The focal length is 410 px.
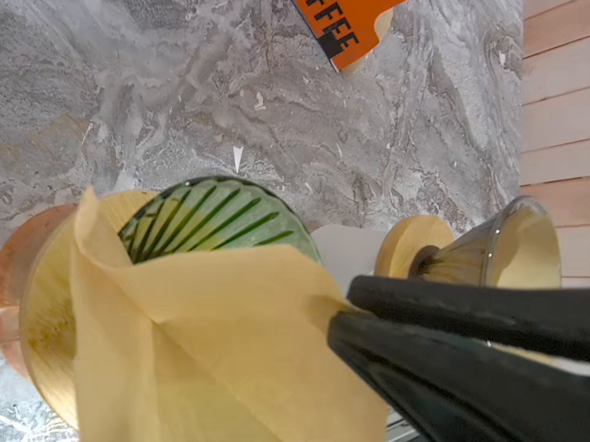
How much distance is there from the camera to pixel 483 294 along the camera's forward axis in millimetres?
100

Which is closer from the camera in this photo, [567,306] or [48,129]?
[567,306]

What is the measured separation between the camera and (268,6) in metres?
0.365

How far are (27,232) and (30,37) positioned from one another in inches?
4.19

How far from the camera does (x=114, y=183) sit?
0.251 metres

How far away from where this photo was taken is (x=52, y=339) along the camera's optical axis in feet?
0.420

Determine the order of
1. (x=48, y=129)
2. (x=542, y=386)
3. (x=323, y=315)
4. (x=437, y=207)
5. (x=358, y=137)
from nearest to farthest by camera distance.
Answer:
(x=542, y=386), (x=323, y=315), (x=48, y=129), (x=358, y=137), (x=437, y=207)

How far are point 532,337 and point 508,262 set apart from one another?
0.569 ft

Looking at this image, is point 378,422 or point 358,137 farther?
point 358,137

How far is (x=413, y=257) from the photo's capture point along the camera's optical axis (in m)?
0.315

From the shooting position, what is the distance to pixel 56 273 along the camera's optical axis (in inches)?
5.17

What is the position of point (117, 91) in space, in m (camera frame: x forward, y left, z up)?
(0.259, 0.115, 0.079)

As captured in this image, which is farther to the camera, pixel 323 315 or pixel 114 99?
pixel 114 99

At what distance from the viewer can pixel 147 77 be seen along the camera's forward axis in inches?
10.87

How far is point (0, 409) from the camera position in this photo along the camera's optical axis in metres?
0.188

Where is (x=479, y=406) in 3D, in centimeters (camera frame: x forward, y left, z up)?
(9.0, -3.5, -3.5)

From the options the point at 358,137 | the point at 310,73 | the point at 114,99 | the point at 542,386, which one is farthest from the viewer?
the point at 358,137

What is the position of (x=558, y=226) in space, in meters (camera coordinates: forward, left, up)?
(0.766, -0.384, -0.017)

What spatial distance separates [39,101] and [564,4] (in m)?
0.793

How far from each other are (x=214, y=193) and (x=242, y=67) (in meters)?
0.240

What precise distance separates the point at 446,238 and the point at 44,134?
287 millimetres

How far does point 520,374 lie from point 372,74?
414mm

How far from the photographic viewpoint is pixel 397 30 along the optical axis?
1.653 ft
